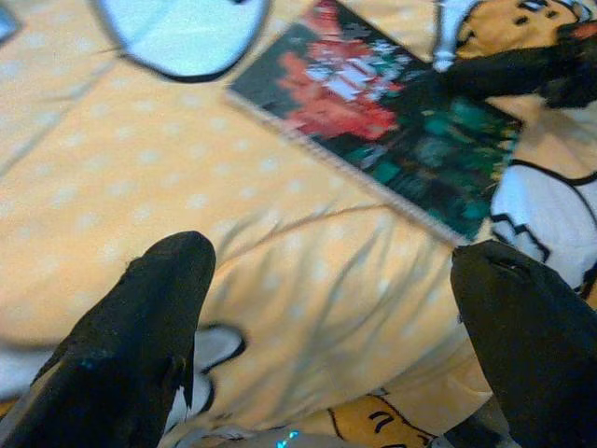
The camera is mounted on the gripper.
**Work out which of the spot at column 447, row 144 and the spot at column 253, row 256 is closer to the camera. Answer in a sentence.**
In the comparison between the spot at column 447, row 144 and the spot at column 253, row 256, the closer to the camera is the spot at column 253, row 256.

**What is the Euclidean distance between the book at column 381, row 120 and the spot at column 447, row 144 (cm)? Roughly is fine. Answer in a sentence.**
The actual distance between the book at column 381, row 120 and the spot at column 447, row 144 is close to 5cm.

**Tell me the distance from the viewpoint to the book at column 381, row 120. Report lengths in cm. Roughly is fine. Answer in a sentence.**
Measured from the camera, the book at column 381, row 120 is 28cm away.

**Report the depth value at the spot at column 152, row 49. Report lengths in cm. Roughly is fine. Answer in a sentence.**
The spot at column 152, row 49 appears at a camera distance of 28cm.

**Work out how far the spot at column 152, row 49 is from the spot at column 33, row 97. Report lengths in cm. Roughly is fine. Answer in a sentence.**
The actual distance between the spot at column 152, row 49 and the spot at column 33, row 97 is close to 9cm.

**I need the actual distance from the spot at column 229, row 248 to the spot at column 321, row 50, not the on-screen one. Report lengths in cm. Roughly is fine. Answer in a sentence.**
The spot at column 229, row 248 and the spot at column 321, row 50 are 18cm apart.

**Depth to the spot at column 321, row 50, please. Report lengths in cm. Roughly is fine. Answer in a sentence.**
Seen from the camera, the spot at column 321, row 50 lies at a depth of 30cm.

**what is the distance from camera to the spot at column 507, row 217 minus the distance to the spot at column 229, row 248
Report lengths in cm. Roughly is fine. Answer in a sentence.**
The difference in camera distance, the spot at column 507, row 217 minus the spot at column 229, row 248, is 5cm.

